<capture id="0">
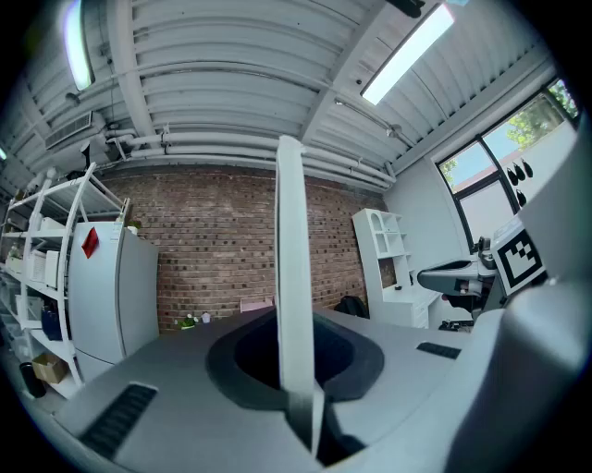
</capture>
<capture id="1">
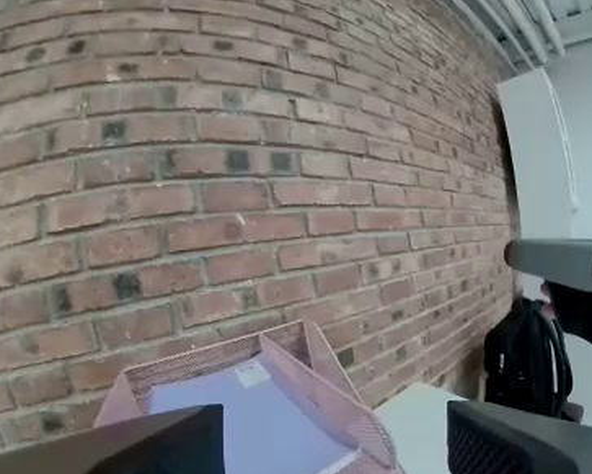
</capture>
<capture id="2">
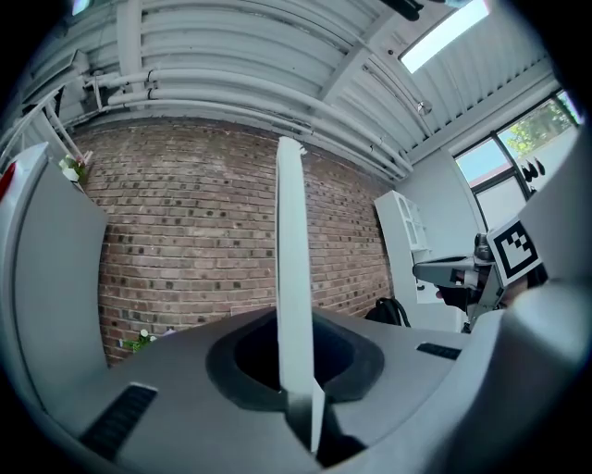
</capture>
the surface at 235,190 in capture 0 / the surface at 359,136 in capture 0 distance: 1.86 m
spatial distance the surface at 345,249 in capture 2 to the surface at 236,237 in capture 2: 0.85 m
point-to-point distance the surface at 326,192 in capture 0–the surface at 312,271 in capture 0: 1.16 m
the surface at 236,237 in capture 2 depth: 0.79 m
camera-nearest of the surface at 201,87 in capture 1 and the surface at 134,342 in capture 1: The surface at 134,342 in capture 1
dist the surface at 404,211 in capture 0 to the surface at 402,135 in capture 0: 1.30 m
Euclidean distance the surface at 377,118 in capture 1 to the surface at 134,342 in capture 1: 0.69 m
